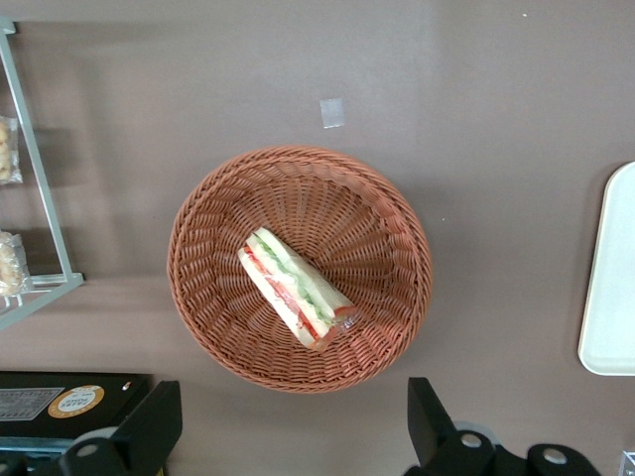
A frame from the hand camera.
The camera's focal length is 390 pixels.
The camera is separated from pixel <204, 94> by 43.8 cm.
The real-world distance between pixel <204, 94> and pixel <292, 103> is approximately 10.1 cm.
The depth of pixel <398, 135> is 43.2 cm.
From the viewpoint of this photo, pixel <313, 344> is 36.1 cm away.
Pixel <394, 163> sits 44.1 cm from the camera.
